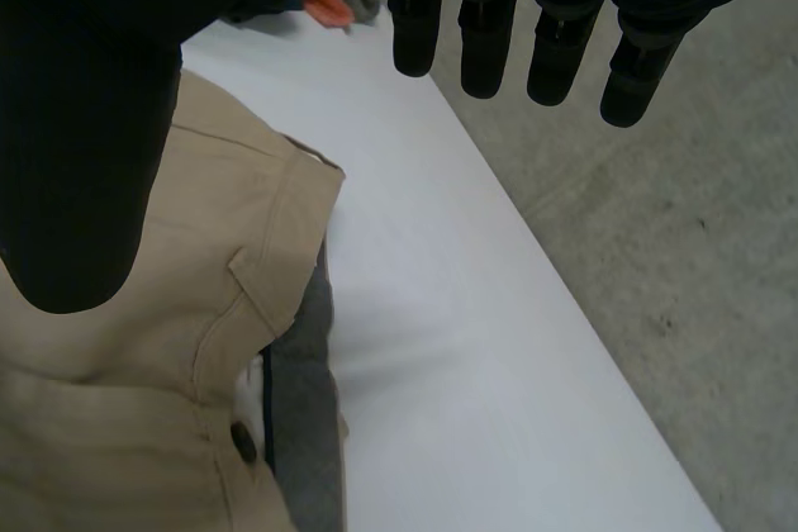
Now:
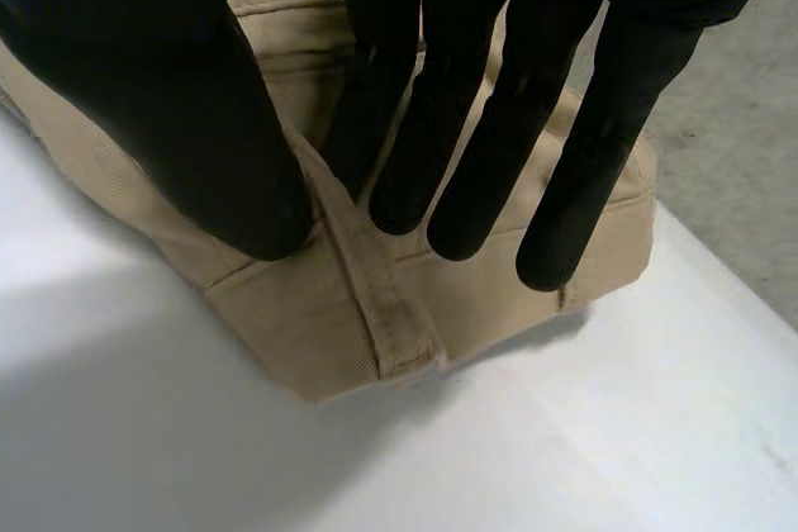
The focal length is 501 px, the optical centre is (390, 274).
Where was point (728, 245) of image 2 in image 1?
[691, 450]
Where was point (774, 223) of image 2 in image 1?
[741, 444]
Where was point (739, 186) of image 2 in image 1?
[710, 394]
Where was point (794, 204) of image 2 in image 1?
[765, 431]
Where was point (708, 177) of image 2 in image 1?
[681, 374]
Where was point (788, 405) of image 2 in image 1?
out of view
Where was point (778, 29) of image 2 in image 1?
[773, 248]
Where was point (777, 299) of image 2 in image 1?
[732, 524]
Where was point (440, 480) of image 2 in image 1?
out of view
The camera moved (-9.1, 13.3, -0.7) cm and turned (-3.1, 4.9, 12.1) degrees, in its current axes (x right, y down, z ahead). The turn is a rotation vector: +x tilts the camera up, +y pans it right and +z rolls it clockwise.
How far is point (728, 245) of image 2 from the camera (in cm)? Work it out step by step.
In image 1: (691, 450)
Lens distortion: small
With the camera's turn undone = (691, 450) rotated by (3.1, -4.9, -12.1) degrees = (657, 355)
Shift in y = 355 - 245 = 110 px
Pixels from centre = 355 - 274 = 81 px
Depth = (focal length * move down - pixels from centre * move ahead) / shift = (501 * 13.3 - 81 * (-0.7)) / 110 = (6663.3 - (-56.7)) / 110 = 6720 / 110 = 61.1 cm
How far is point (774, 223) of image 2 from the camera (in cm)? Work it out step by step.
In image 1: (741, 444)
Lens distortion: small
With the camera's turn undone = (741, 444) rotated by (3.1, -4.9, -12.1) degrees = (700, 339)
Shift in y = 339 - 223 = 116 px
Pixels from centre = 339 - 274 = 65 px
Depth = (focal length * move down - pixels from centre * move ahead) / shift = (501 * 13.3 - 65 * (-0.7)) / 116 = (6663.3 - (-45.5)) / 116 = 6708.8 / 116 = 57.8 cm
